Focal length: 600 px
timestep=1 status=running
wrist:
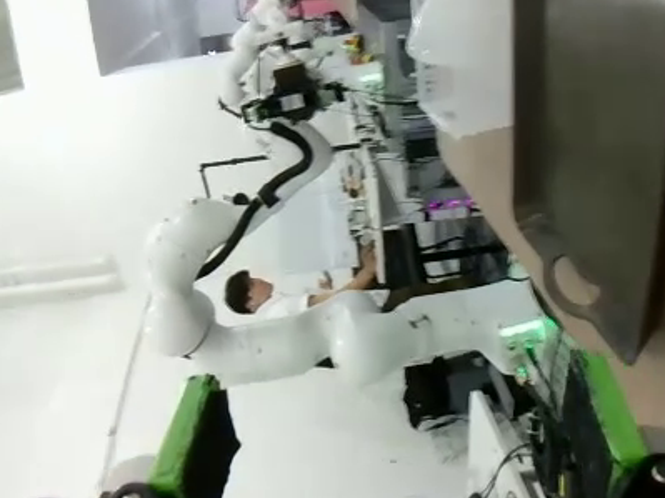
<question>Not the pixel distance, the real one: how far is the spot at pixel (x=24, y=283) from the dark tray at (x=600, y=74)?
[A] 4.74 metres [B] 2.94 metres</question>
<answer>[A]</answer>
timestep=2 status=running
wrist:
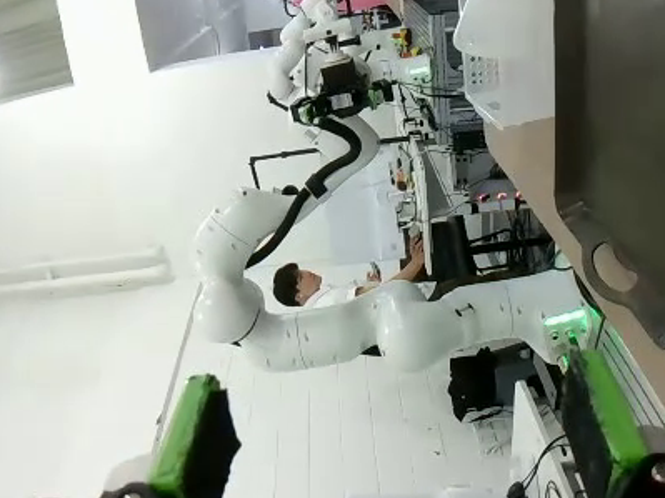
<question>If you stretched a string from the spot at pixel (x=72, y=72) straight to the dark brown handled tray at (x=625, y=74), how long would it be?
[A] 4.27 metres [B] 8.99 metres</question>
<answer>[A]</answer>
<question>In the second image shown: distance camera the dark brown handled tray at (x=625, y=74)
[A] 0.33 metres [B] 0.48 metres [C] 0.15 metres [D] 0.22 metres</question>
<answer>[B]</answer>
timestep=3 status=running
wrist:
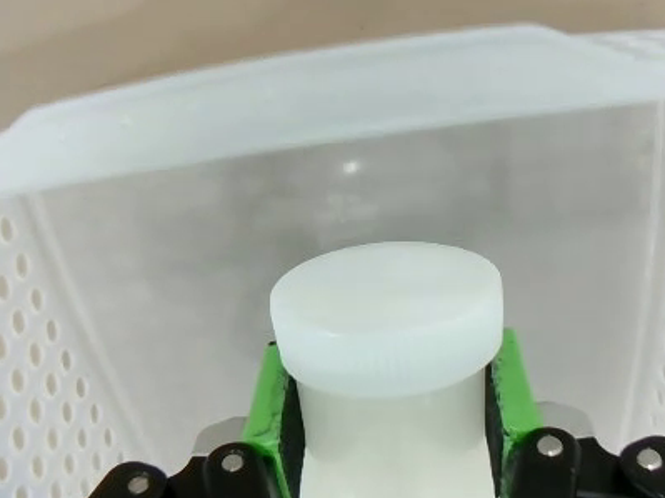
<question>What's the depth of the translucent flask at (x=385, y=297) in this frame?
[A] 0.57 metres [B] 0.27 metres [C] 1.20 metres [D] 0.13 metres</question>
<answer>[D]</answer>
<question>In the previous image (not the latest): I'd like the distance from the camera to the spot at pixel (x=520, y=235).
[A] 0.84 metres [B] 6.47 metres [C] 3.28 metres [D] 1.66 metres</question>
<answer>[C]</answer>
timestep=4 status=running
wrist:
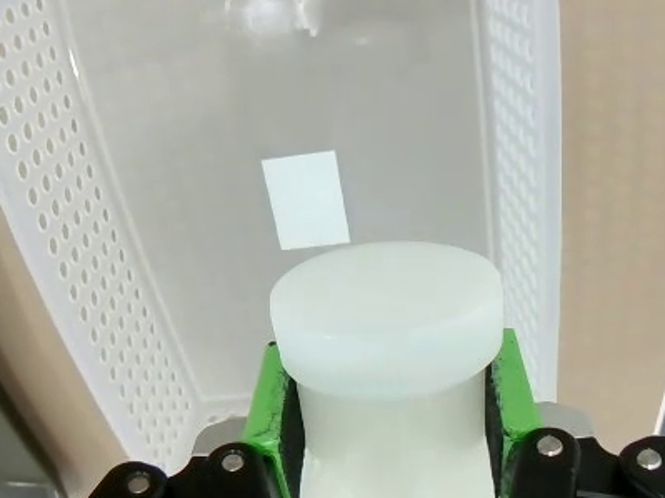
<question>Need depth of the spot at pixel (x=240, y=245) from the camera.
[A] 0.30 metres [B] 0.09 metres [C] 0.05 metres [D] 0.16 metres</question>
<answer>[A]</answer>
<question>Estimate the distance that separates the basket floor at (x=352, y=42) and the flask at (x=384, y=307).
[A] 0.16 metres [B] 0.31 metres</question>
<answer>[A]</answer>
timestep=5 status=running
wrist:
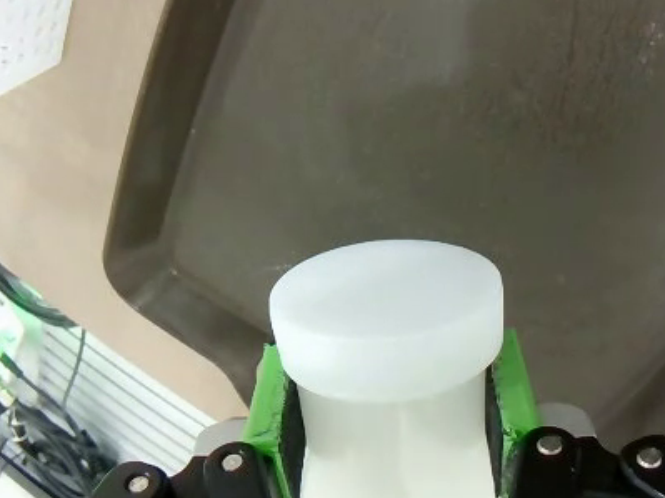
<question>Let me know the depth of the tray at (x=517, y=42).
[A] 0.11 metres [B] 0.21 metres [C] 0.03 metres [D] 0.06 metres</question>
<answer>[B]</answer>
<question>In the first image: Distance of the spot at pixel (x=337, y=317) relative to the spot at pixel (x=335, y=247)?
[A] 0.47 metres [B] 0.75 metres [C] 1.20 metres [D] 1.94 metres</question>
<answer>[D]</answer>
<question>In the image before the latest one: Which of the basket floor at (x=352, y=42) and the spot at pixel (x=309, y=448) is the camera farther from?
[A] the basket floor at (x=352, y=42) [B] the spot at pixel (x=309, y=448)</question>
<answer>[A]</answer>
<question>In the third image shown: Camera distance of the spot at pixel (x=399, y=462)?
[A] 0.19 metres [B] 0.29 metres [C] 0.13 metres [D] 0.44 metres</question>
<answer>[C]</answer>
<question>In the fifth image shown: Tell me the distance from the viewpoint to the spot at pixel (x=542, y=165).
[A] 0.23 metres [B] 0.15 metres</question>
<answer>[A]</answer>
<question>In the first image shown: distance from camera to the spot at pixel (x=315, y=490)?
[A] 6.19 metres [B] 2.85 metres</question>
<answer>[B]</answer>
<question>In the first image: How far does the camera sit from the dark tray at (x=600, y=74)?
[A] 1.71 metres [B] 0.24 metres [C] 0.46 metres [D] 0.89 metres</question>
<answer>[C]</answer>
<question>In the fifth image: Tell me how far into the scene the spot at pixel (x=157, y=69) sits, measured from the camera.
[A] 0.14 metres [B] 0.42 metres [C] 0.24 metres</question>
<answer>[C]</answer>
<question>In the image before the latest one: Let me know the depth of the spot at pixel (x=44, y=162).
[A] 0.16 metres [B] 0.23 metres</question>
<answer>[B]</answer>
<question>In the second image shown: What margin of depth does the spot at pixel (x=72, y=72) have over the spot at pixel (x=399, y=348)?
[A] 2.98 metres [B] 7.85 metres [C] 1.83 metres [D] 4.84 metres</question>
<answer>[A]</answer>
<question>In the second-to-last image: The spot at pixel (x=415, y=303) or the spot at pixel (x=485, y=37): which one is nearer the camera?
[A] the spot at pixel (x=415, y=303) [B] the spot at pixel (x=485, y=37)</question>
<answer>[A]</answer>
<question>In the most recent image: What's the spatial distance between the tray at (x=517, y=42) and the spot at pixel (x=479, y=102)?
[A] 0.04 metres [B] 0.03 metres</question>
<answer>[B]</answer>
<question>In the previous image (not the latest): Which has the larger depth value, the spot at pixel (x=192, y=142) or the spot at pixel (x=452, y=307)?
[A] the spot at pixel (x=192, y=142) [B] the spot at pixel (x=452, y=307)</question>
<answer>[A]</answer>
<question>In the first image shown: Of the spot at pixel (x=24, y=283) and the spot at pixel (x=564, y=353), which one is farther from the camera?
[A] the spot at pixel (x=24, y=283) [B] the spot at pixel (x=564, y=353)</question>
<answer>[A]</answer>
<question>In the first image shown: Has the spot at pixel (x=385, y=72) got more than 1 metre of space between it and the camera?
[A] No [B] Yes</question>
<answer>[B]</answer>
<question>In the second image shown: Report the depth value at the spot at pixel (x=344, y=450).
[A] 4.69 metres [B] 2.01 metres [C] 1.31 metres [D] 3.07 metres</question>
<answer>[D]</answer>
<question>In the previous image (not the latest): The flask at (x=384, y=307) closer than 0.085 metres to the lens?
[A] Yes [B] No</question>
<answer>[B]</answer>
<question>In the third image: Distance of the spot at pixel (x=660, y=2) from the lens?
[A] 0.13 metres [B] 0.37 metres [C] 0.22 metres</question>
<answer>[A]</answer>
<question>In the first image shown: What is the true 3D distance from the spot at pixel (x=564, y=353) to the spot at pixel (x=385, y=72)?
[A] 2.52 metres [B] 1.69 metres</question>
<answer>[B]</answer>
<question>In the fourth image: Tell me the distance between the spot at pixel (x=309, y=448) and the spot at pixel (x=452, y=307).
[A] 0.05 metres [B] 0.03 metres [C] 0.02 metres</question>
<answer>[A]</answer>
